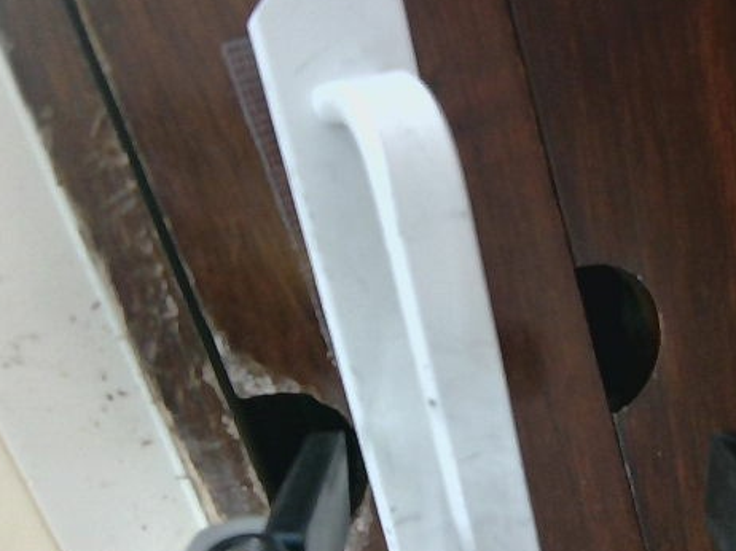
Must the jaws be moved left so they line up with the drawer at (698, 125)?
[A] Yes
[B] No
[B] No
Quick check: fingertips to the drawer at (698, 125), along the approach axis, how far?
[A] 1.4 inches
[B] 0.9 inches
[A] 1.4 inches
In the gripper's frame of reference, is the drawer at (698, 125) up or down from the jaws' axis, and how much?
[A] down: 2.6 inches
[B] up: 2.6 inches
[B] up: 2.6 inches
